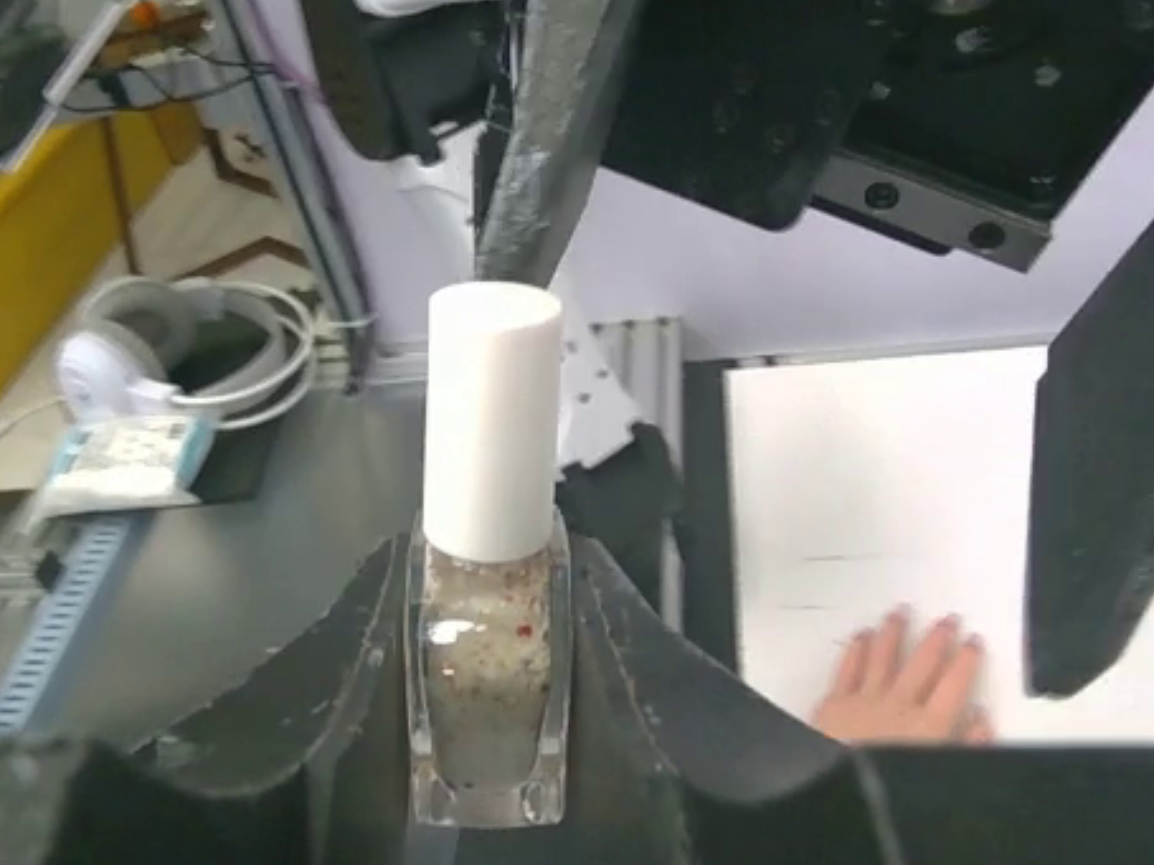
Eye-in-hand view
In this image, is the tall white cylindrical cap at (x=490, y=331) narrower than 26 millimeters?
Yes.
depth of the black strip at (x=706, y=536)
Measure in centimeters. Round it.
70 centimeters.
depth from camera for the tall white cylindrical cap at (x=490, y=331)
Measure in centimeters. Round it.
11 centimeters.
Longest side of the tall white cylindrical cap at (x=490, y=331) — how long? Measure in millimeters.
32 millimeters.
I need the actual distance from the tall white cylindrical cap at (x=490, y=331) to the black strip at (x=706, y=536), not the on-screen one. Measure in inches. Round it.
24 inches.
